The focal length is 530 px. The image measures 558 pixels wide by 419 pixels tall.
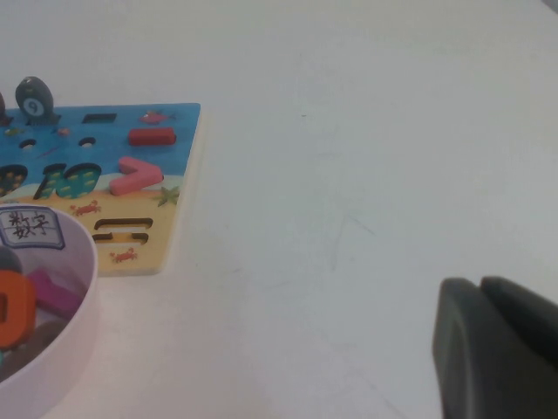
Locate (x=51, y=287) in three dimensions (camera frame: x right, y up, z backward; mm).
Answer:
(-115, -38, -277)

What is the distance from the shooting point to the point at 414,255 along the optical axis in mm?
291

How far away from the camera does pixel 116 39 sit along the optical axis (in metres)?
0.54

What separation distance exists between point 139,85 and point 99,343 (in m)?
0.27

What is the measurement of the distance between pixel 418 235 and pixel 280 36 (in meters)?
0.29

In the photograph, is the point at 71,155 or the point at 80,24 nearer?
the point at 71,155

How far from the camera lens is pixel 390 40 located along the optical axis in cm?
49.0

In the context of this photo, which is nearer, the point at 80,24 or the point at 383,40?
the point at 383,40

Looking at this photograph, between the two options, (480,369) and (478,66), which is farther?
(478,66)

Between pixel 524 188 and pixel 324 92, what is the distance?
0.17m

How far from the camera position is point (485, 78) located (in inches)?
16.74

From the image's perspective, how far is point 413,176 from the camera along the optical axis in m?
0.34

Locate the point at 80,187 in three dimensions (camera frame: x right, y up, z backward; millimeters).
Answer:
(-127, 19, -353)

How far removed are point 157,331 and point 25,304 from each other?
0.217ft

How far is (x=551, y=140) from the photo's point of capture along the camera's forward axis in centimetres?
35.8

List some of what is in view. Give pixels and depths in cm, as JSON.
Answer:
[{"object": "board", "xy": [175, 175], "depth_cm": 35.7}]

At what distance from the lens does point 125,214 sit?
330mm

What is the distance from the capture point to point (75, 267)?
275 mm
